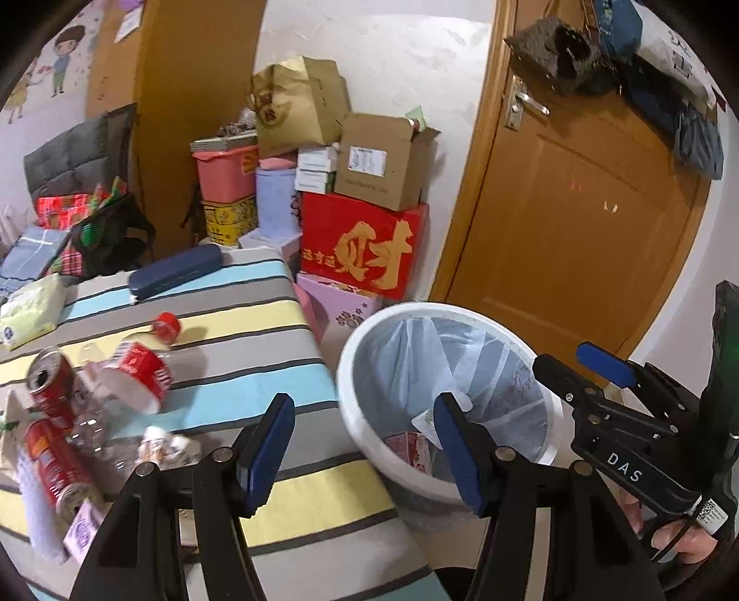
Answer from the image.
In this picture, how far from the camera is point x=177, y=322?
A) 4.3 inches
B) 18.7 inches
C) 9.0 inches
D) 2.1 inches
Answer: C
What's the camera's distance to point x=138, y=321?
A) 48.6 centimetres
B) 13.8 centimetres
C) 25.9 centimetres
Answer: C
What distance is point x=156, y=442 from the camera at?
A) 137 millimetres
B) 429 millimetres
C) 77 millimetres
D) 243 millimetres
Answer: A
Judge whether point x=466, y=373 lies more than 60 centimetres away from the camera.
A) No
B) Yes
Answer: A
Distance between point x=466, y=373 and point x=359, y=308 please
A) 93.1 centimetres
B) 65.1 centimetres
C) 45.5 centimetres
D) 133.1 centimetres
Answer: B
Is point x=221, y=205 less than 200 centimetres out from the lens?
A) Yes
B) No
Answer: A
